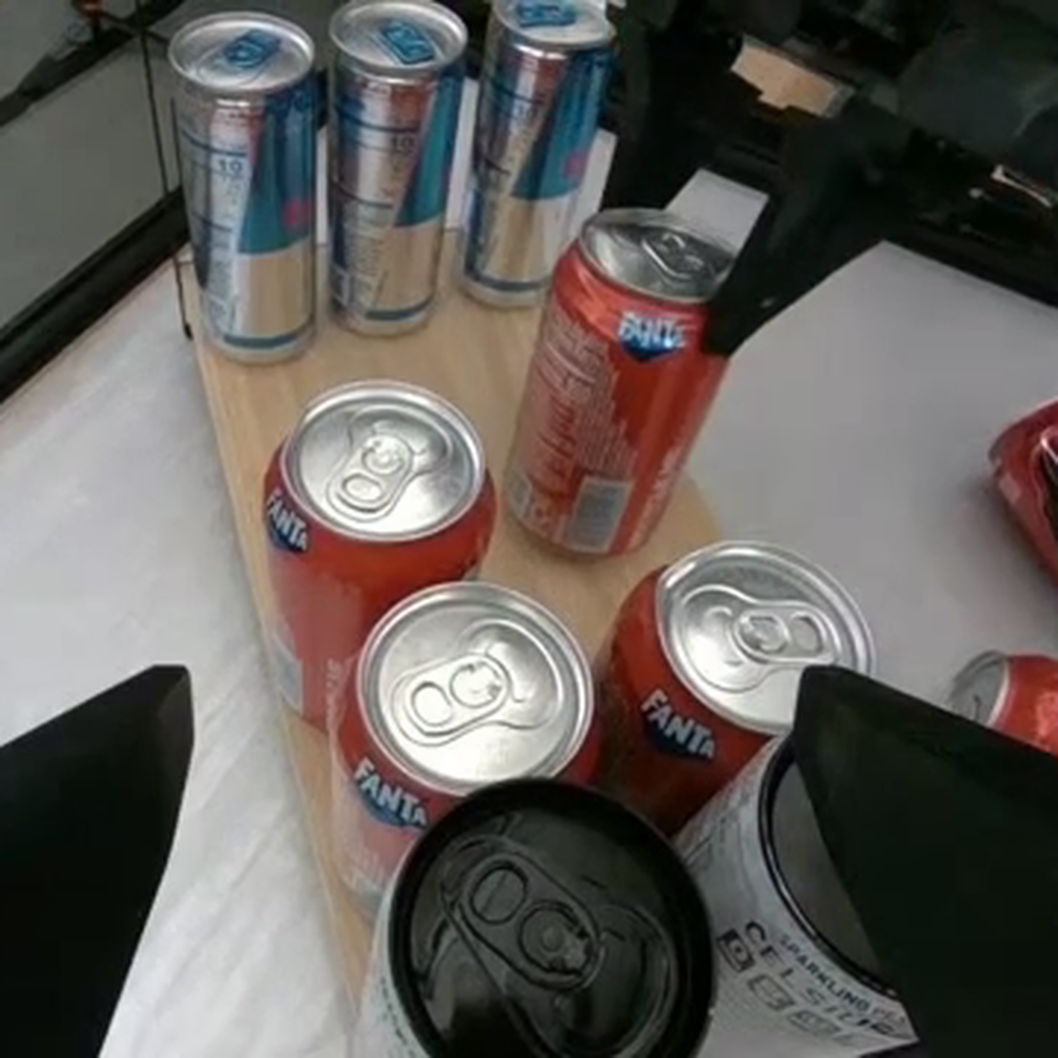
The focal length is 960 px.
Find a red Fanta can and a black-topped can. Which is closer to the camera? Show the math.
Red Fanta can: pixel (462, 692), depth ≈ 21.6 cm
Black-topped can: pixel (539, 918), depth ≈ 15.7 cm
Comparison: 15.7 < 21.6
Answer: black-topped can
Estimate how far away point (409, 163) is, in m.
0.37
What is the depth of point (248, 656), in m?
0.40
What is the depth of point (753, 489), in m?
0.47
